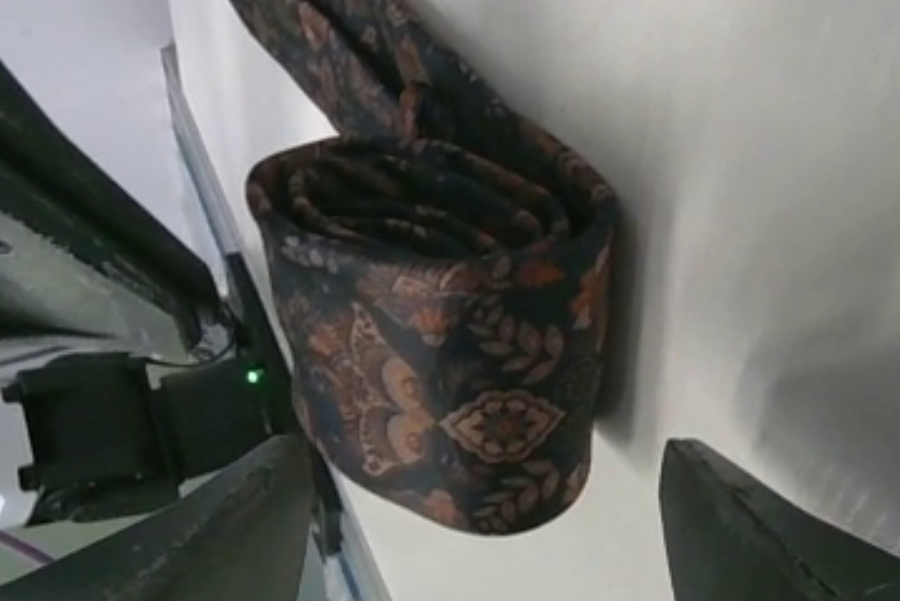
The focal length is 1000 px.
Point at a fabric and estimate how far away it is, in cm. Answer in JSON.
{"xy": [456, 368], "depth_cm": 17.7}
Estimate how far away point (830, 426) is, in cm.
14.8
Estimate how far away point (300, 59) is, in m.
0.33
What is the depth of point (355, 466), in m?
0.20
